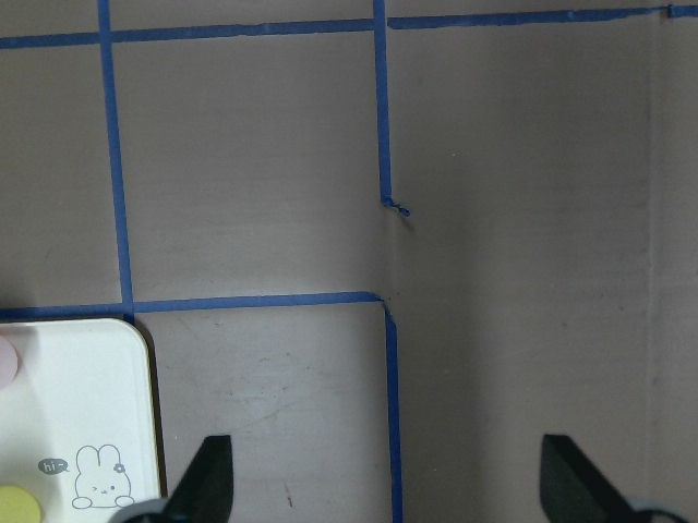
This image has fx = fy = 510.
how far the surface at [195, 422] from the surface at [492, 486]
Report lengths in cm. Number only.

28.7

Can you tell how far the surface at [636, 232] is from the camera? Report lengths in cm. Number only.

45.9

Tell me the distance from the viewpoint to the surface at [401, 217]. Report lengths in cm. Number only.

45.7

Find the distance between the surface at [557, 315] and the camera. Report lengths in cm. Number only.

46.5

So is the surface at [612, 402] further from the camera than 20 cm, would you say?

yes

What is the depth value of the surface at [195, 422]? Report lengths in cm. Number only.

47.3

Range to the surface at [492, 486]? Report lengths in cm. Number only.

48.1

the depth at the surface at [481, 202]? Report lengths in cm. Number only.

45.6

